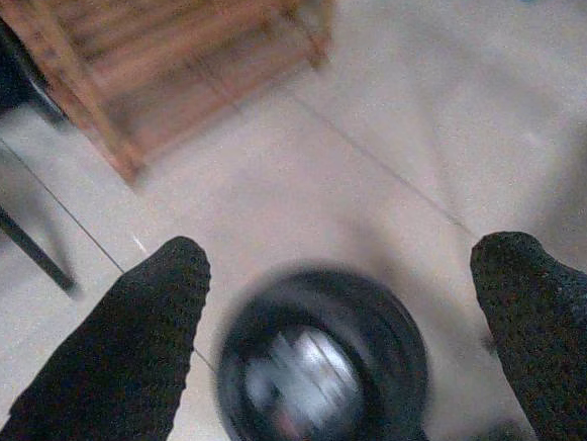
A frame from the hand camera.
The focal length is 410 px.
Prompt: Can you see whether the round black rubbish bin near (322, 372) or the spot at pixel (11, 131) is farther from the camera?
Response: spot at pixel (11, 131)

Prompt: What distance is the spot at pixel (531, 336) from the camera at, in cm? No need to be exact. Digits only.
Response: 7

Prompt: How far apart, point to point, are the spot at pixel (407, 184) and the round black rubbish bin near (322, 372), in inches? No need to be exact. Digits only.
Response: 17

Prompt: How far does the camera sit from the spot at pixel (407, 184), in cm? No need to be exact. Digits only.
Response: 88

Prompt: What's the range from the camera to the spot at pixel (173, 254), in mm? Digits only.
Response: 92

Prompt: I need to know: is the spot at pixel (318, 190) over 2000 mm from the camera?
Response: No.

